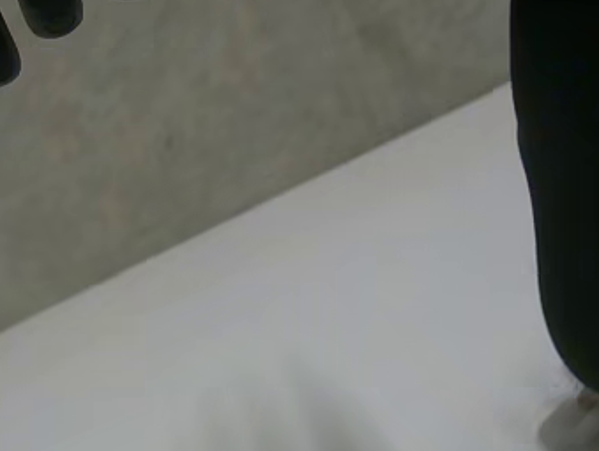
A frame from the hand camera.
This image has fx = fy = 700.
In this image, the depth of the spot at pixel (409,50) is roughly 73 centimeters.
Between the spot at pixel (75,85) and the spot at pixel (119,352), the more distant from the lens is the spot at pixel (75,85).
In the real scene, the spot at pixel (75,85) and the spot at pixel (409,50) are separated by 34 centimeters, point to point.
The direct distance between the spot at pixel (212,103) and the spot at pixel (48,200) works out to 19 centimeters.
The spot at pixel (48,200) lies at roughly 69 centimeters from the camera.
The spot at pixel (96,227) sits 71 centimeters from the camera.
